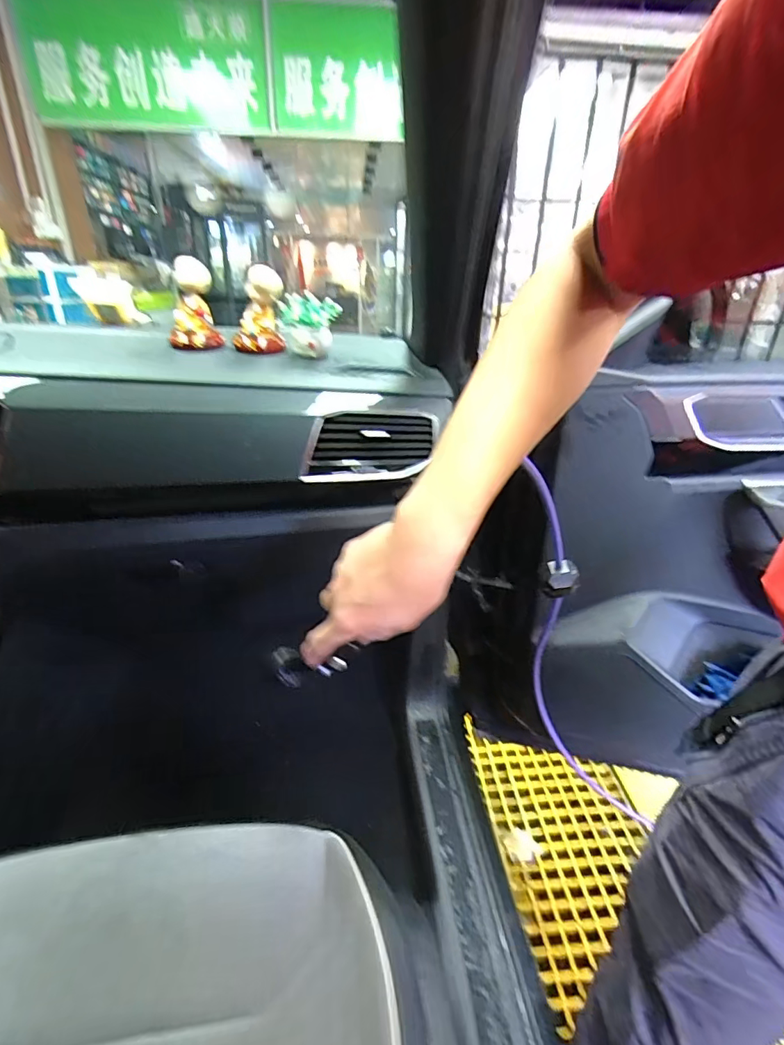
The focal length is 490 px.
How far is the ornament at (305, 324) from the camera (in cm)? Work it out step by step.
Opposite edges: (308, 291), (308, 358)
True size ~ 9.5 cm
Apparent size = 358 - 291 = 67 px
Distance from the camera = focal length * true size / apparent size = 490 * 9.5 / 67 = 69.5 cm
